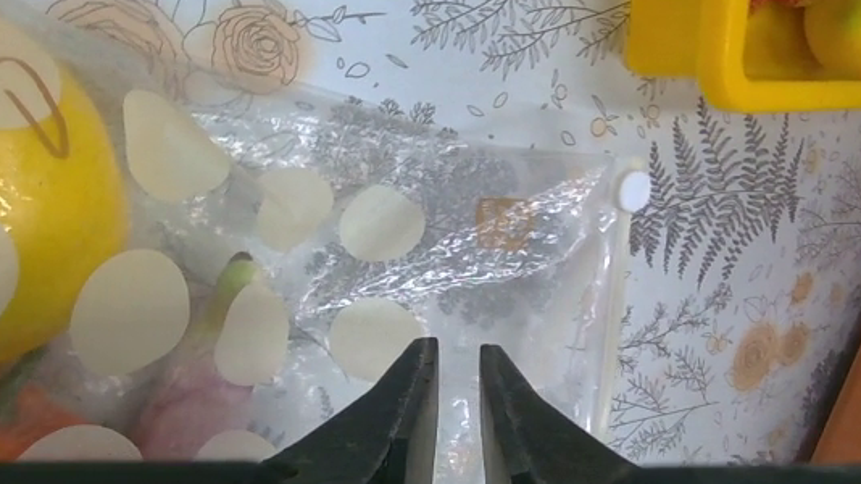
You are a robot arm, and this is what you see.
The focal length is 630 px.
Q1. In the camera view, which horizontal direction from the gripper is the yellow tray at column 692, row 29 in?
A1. right

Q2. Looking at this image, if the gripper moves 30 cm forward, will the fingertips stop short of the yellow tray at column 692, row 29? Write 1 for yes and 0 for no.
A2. 0

